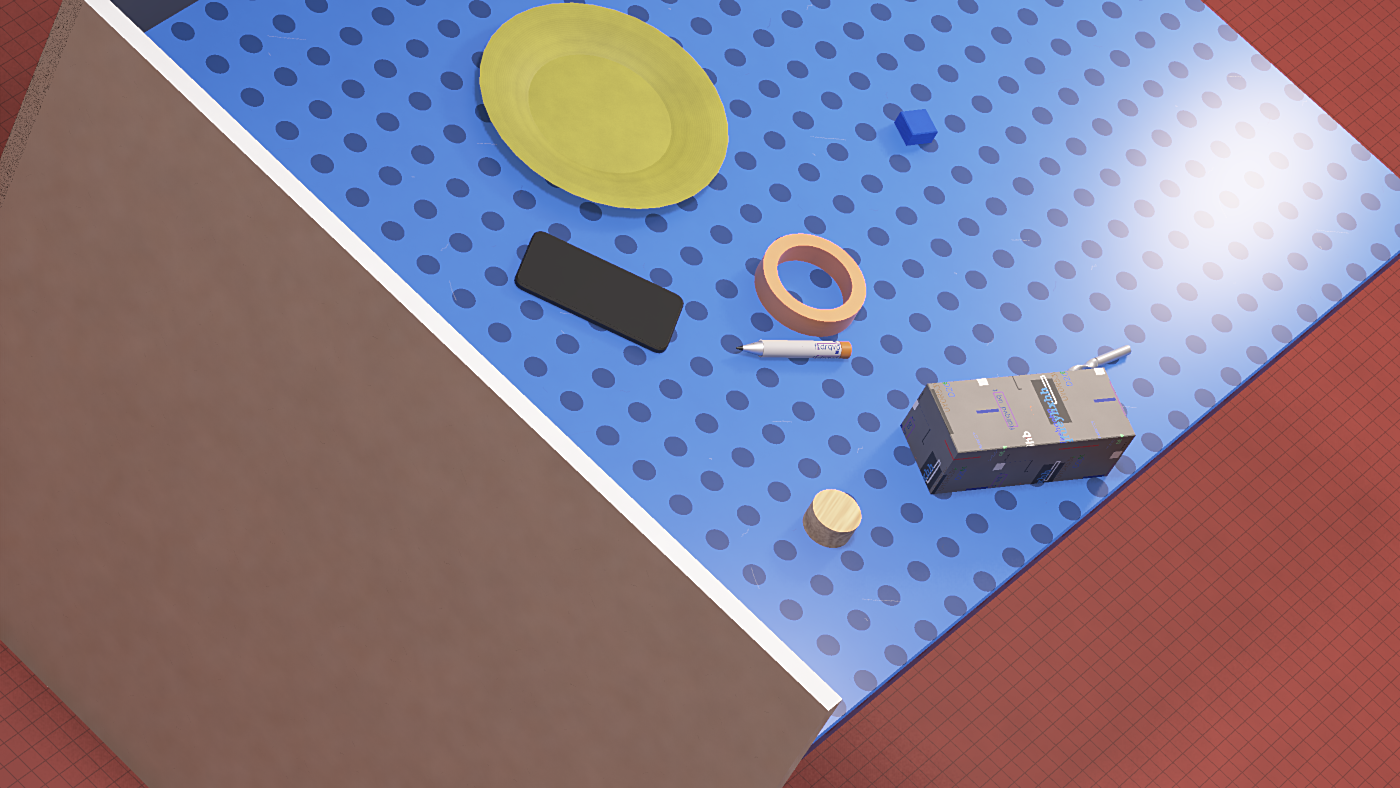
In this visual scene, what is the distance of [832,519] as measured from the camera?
178.75 inches

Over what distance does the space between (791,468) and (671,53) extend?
47.8 centimetres

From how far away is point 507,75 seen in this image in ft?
15.578

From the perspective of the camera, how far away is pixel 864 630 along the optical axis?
4.509 meters

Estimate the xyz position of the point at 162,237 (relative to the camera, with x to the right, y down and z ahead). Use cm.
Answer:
(-48.7, -14.2, 454.5)

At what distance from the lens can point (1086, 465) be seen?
184.83 inches

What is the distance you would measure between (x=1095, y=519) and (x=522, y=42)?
3.796ft

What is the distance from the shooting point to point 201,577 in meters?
4.751

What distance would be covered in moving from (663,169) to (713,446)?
12.50 inches

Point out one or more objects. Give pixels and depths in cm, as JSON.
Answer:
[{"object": "box", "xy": [1017, 430], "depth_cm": 462.8}, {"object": "marker", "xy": [799, 349], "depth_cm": 466.6}]

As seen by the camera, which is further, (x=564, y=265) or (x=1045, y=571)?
(x=1045, y=571)

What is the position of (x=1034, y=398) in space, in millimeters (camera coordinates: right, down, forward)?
(311, 4, 4660)

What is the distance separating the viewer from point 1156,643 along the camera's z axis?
555.9 centimetres

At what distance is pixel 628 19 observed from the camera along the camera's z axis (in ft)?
15.886

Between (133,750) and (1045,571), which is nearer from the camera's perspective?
(133,750)

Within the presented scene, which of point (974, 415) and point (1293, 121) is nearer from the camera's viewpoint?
point (974, 415)

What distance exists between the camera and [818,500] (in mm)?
4548

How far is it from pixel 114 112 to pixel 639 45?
1.895 ft
